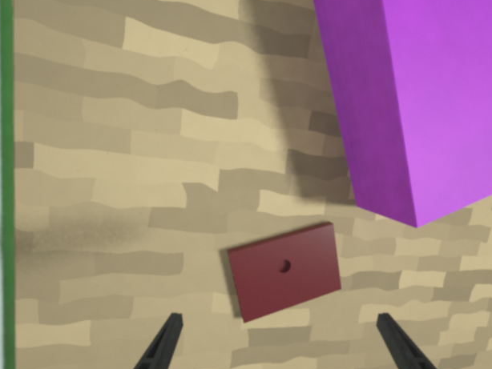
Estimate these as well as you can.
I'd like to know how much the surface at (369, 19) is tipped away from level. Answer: ~90 deg.
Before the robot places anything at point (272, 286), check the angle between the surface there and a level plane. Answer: ~0 deg.
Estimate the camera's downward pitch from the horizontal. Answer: ~76 deg.
